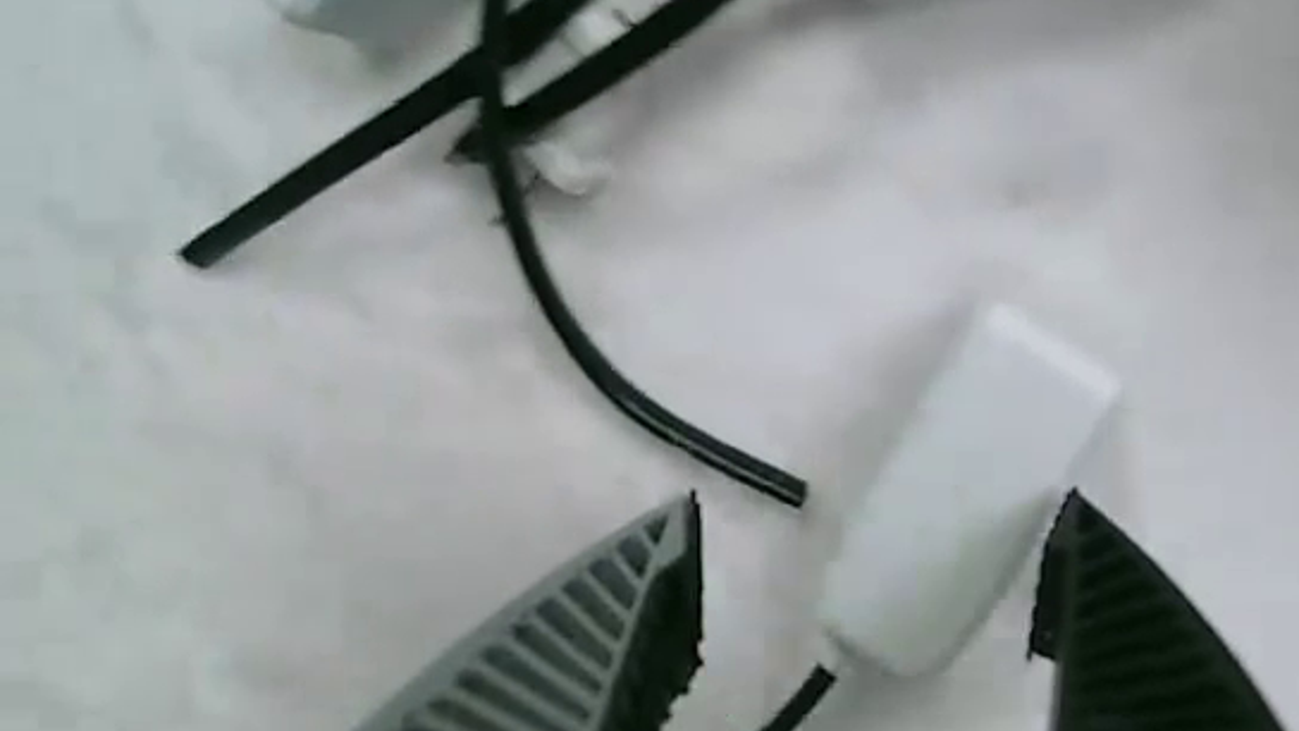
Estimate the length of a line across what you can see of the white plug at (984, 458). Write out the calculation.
Actual size ≈ 5.6 cm
Opposite edges: (860, 657), (1060, 339)
Size in pixels = sqrt((1060 - 860)^2 + (657 - 339)^2) = 376 px
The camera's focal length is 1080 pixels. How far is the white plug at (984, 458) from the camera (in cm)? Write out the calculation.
Depth = focal length * actual size / size in pixels = 1080 * 5.6 / 376 = 16.1 cm
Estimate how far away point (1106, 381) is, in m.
0.148
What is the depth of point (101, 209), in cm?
19.4
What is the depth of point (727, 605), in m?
0.172
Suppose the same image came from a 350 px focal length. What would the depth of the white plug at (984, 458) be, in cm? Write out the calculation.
Depth = focal length * actual size / size in pixels = 350 * 5.6 / 376 = 5.2 cm
